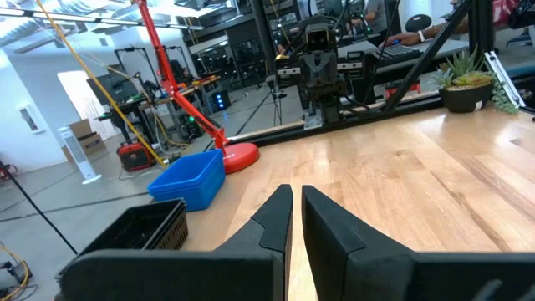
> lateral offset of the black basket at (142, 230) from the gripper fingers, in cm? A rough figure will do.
left by 23 cm
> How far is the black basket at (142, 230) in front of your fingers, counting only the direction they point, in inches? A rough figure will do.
12 in
